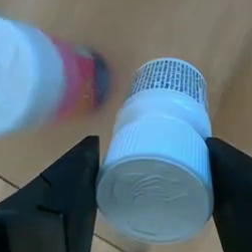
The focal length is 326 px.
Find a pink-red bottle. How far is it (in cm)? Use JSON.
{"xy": [8, 75], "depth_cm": 9.6}
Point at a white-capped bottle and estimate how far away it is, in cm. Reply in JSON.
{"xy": [156, 182], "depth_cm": 8.8}
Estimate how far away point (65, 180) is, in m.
0.074
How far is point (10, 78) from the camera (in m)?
0.097
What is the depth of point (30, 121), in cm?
10.9
